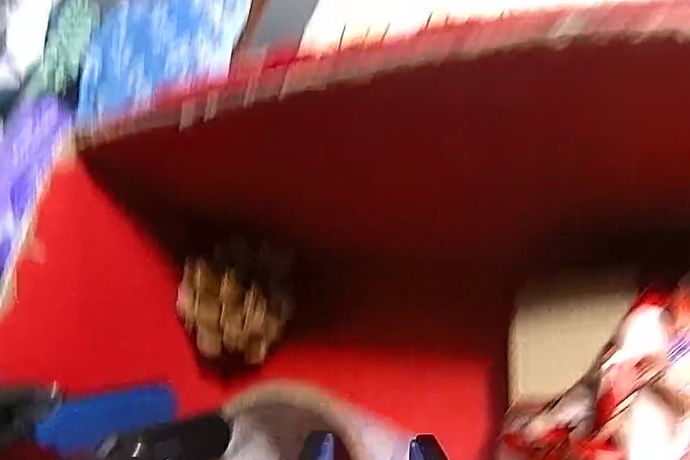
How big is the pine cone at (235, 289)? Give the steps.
Physical span ≈ 5.0 cm
Edge pixels: (227, 354), (242, 240)
Span in pixels = √((242 − 227)² + (354 − 240)²) = 115 px
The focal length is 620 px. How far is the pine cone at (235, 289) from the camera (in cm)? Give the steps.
Distance = focal length × physical span / span in pixels = 620 × 5.0 / 115 = 27.0 cm
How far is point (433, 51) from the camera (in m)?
0.142
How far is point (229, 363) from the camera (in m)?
0.301
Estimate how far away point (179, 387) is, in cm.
27.8
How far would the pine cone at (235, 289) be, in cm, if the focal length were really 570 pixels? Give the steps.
Distance = focal length × physical span / span in pixels = 570 × 5.0 / 115 = 24.8 cm
